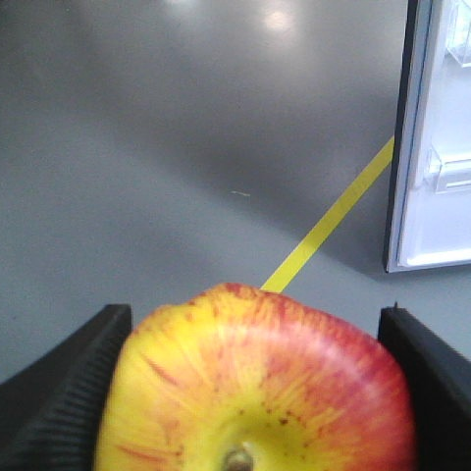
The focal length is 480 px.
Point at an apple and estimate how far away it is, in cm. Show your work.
Position in the image: (240, 378)
Opposite edges: (114, 377), (403, 377)
Span in pixels = 403 - 114 = 289 px
Actual span: about 5.6 cm
Depth = focal length * actual span / span in pixels = 480 * 5.6 / 289 = 9.3 cm
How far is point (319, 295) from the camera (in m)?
1.29
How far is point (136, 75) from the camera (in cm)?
218.0
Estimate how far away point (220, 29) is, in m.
2.37
